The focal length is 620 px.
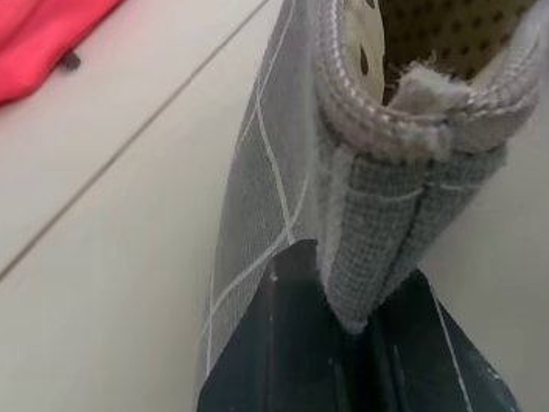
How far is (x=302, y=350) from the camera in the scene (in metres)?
0.064

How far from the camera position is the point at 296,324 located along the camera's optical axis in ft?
0.220

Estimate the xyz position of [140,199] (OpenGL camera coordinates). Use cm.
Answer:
(-5.6, 0.3, -25.8)

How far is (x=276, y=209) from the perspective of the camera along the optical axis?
0.424 feet

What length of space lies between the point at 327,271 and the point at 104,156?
252 mm

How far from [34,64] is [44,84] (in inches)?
0.58

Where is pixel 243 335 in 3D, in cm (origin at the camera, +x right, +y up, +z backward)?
(-0.4, -1.4, -6.8)

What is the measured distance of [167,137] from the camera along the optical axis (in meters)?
0.291

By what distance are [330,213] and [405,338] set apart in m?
0.016

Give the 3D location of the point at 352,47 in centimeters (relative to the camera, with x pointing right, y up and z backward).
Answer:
(0.8, 1.7, -6.6)

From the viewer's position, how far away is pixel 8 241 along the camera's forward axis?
10.90 inches

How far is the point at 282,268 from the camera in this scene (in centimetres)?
7.5

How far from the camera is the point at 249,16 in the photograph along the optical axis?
0.365 meters

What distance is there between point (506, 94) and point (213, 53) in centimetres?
30.3

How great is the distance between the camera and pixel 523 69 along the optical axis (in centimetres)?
6.2

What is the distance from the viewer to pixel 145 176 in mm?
271

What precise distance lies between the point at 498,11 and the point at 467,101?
2.90 inches
